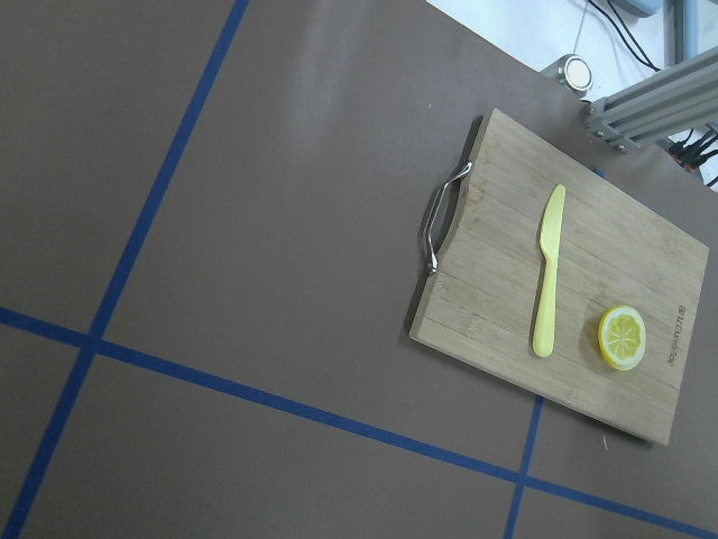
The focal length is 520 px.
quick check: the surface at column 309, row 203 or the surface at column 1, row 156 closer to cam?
The surface at column 1, row 156
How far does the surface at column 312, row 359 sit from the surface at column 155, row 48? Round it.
28 centimetres
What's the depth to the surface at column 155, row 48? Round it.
41 centimetres
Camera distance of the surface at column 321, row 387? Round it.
44 centimetres
